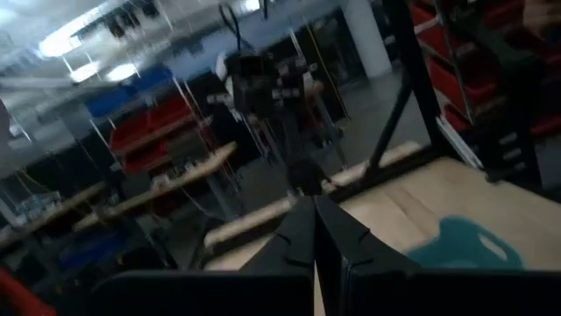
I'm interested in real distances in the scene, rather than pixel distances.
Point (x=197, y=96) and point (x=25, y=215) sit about 2.3 m from each other.
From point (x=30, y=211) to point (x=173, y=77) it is 2.3 m.
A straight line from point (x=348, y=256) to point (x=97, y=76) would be 4.4 m long.
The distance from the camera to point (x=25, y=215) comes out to 3.1 m.
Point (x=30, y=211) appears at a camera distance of 3.2 m.
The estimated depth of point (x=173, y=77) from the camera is 3.6 m.
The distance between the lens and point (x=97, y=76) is 3.6 m.
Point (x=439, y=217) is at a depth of 0.6 m.
